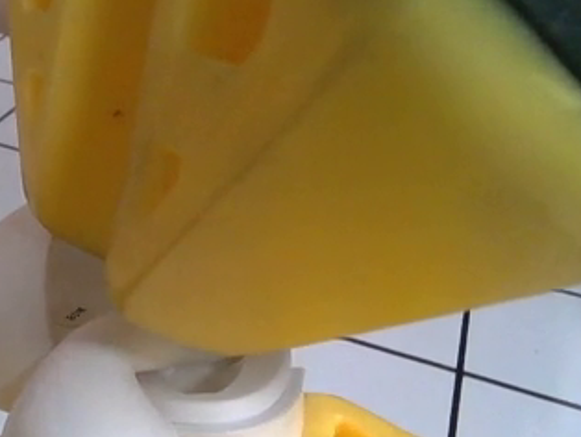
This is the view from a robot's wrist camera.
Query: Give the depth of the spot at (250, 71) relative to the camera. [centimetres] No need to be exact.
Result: 4
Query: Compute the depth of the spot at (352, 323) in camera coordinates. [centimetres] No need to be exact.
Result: 6
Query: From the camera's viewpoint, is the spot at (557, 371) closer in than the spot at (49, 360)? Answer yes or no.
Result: No
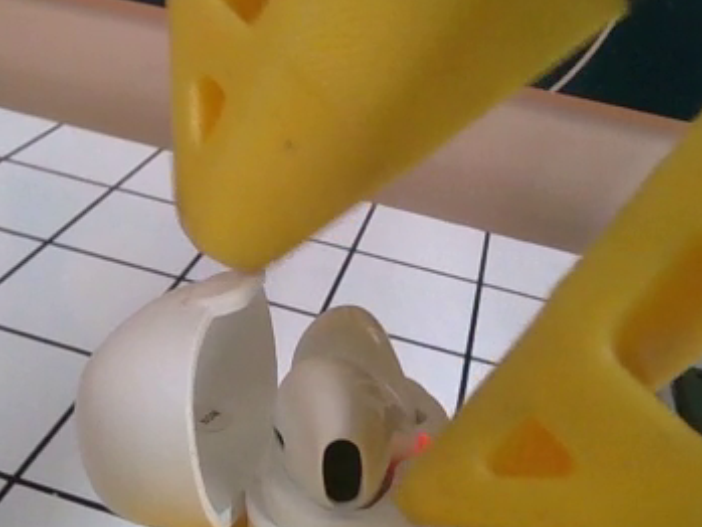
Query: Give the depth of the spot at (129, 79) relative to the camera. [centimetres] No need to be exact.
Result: 76
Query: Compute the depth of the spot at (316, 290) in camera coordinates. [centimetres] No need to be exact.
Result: 56
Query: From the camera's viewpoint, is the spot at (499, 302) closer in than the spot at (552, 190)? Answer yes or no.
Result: Yes
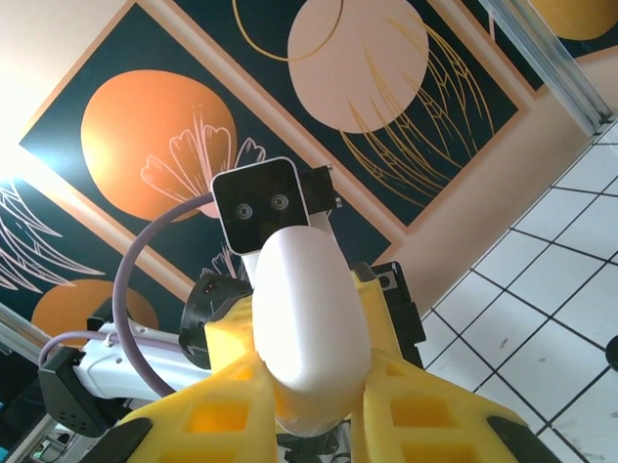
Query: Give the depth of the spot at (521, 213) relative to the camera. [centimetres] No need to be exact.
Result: 69
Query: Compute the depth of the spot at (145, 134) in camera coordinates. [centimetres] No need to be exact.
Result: 66
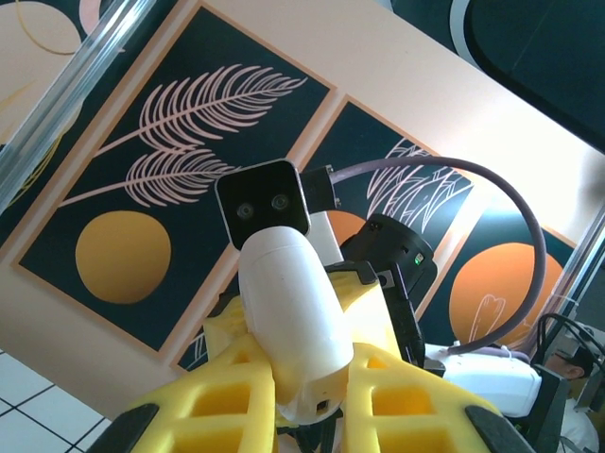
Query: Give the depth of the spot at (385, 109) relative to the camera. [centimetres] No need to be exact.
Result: 76
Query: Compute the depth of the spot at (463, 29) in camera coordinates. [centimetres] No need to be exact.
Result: 232
